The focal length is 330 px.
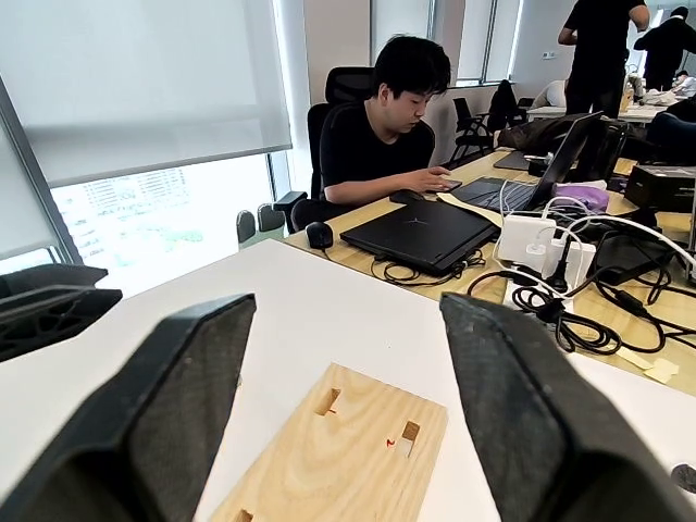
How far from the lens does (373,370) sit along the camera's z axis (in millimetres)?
373

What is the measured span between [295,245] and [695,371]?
59.2 centimetres

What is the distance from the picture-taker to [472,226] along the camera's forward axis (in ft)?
2.116

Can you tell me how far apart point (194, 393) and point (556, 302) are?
464 millimetres

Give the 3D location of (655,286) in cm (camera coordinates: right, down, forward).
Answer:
(44.1, 0.9, 47.2)

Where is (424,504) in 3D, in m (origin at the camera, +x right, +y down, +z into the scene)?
(0.060, 0.174, 0.258)

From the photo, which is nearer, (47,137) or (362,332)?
(362,332)

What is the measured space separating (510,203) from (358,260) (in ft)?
1.358

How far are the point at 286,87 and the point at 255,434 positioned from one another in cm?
171.4

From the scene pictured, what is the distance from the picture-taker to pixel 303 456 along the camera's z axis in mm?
272

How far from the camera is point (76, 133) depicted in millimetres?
1180

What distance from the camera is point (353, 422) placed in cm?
29.4

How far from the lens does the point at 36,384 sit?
0.397m

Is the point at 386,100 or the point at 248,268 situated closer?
the point at 248,268

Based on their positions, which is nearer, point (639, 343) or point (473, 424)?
point (473, 424)

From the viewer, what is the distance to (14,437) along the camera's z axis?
0.334 metres

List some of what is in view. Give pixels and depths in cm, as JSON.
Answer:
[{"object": "board", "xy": [338, 469], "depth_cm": 26.1}]

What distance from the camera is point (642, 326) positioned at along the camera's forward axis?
1.346 feet
